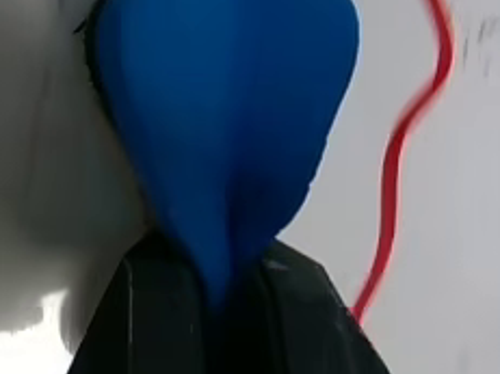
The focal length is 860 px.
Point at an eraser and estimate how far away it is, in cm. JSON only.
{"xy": [224, 117], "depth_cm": 11.1}
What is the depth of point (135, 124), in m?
0.11
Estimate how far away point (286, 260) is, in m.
0.11
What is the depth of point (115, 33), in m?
0.11
